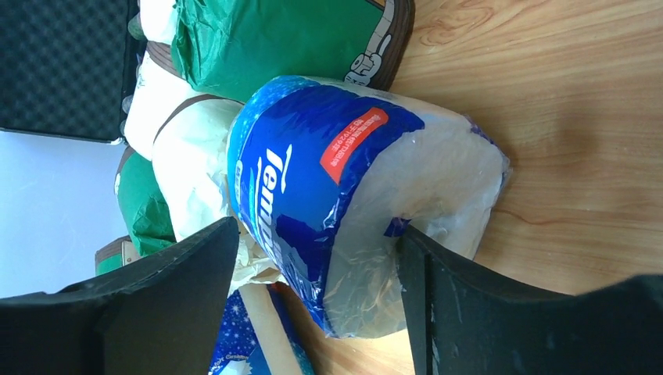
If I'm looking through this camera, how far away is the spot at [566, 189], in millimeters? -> The depth is 157 millimeters.
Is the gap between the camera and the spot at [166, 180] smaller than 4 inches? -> Nope.
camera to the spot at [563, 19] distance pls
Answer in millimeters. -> I'd say 160 millimeters.
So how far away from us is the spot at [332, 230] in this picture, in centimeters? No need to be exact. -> Close to 11 centimeters.
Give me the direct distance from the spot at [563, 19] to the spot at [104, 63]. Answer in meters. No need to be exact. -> It comes to 0.75 meters.
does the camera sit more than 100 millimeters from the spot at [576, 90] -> Yep.
